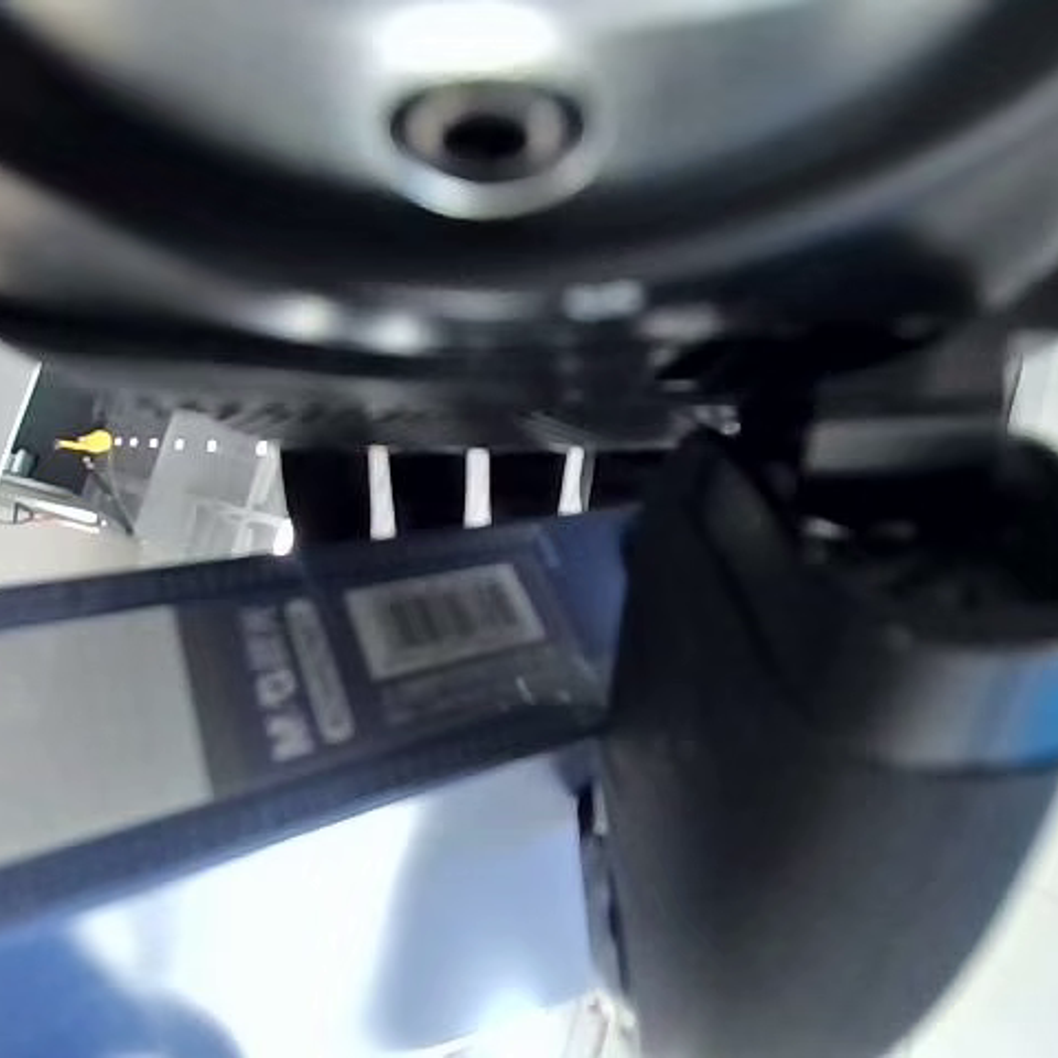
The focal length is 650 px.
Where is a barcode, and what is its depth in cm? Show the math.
Location: (422, 622)
Edge pixels: (361, 636), (528, 596)
Span in the image = √((528 − 361)² + (636 − 596)²) = 172 px
True span ≈ 2.3 cm
Distance = focal length × true span ÷ span in the image = 650 × 2.3 ÷ 172 = 8.7 cm
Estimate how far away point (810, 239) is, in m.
0.043
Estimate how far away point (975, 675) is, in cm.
4.1
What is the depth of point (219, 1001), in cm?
8.0
